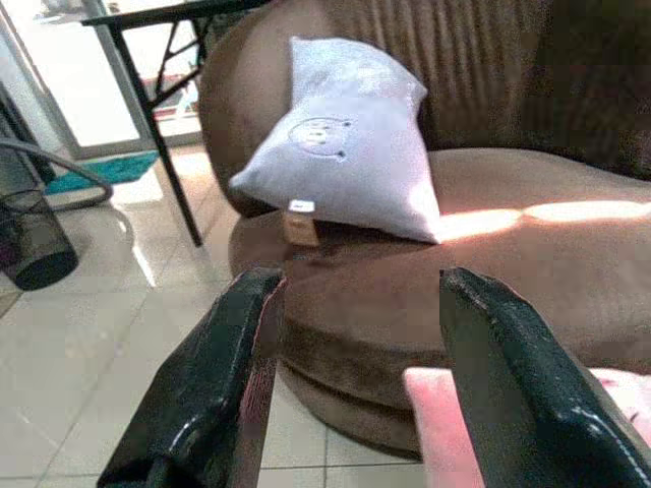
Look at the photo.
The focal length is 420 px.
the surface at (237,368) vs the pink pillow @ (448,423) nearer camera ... the surface at (237,368)
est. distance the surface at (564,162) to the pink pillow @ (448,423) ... 0.576 m
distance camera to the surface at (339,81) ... 0.616 m
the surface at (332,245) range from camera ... 0.608 m
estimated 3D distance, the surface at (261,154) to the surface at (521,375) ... 0.506 m
